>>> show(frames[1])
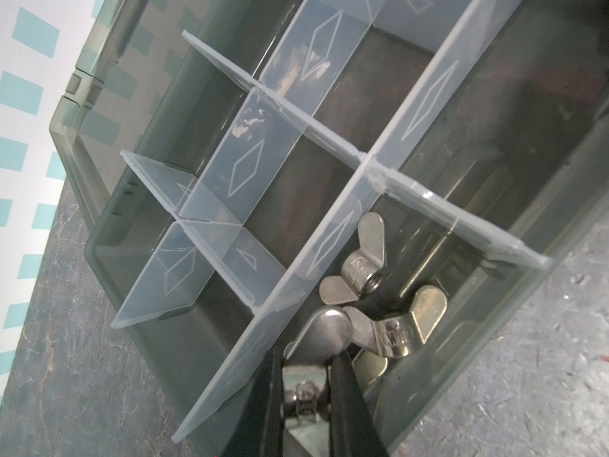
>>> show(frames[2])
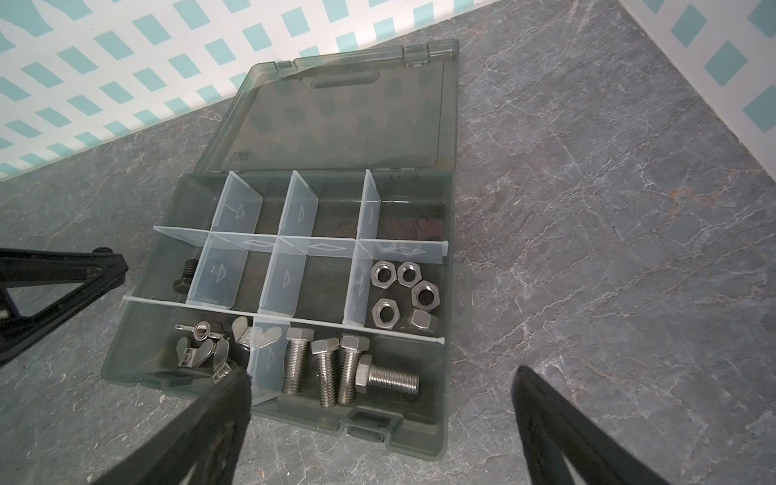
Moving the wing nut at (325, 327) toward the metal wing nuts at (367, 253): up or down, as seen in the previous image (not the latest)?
Up

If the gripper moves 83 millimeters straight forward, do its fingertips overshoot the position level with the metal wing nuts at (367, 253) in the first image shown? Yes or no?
Yes

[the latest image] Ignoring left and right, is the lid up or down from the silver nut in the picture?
Up

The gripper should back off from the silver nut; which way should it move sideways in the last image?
Left

